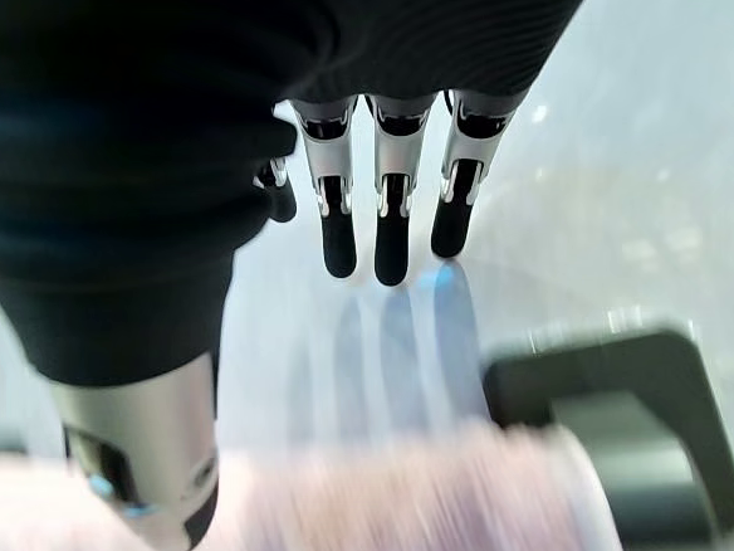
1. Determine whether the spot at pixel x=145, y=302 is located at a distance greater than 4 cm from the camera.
Yes.
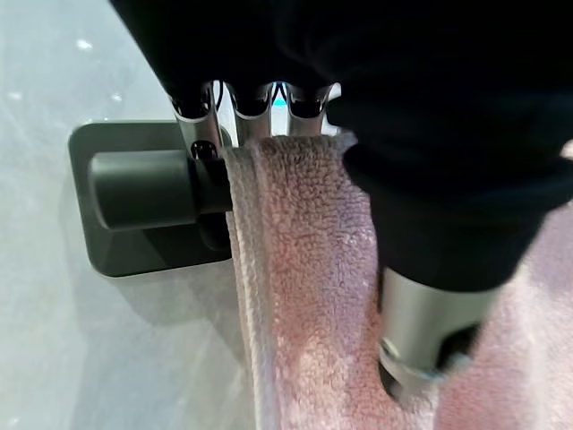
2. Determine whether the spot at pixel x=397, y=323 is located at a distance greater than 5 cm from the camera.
Yes.
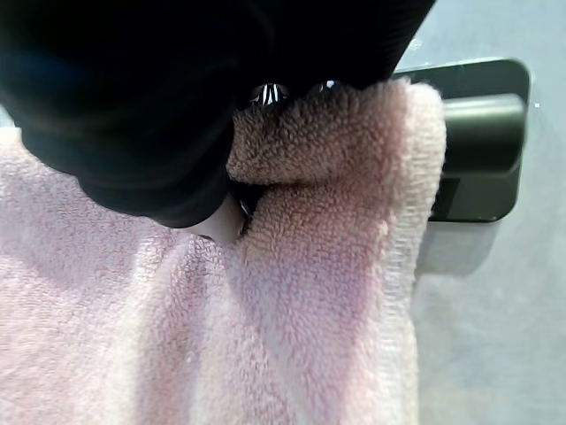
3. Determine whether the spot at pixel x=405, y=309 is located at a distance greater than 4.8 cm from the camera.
Yes.
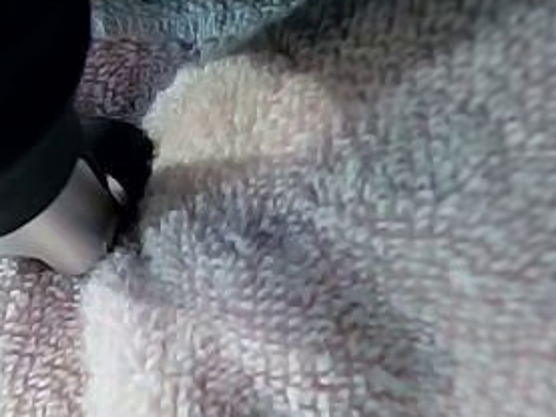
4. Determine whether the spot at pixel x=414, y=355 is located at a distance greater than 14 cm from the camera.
No.
